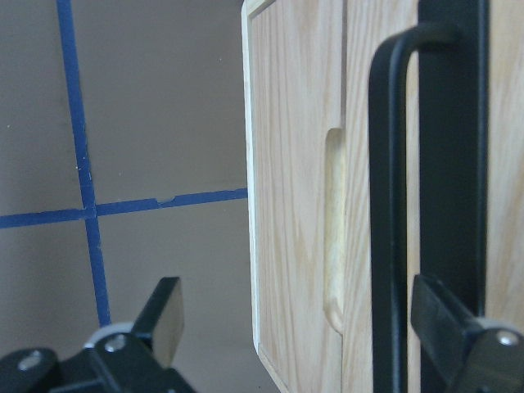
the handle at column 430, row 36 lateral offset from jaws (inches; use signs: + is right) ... 2
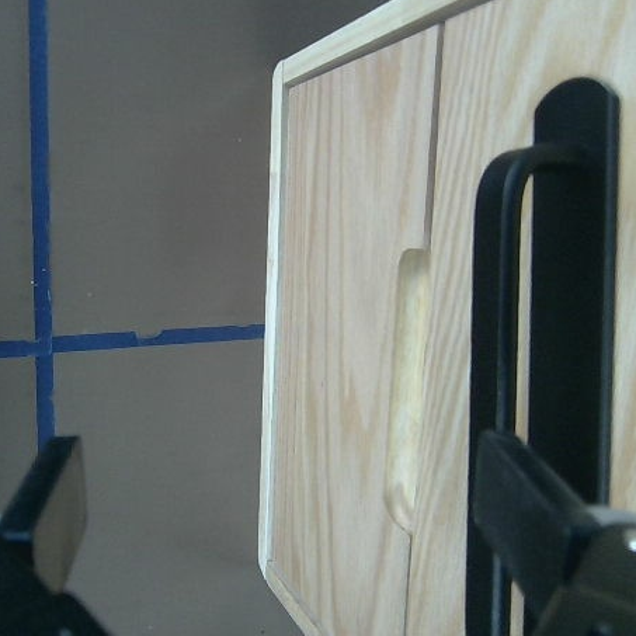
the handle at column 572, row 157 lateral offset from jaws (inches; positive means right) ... 3
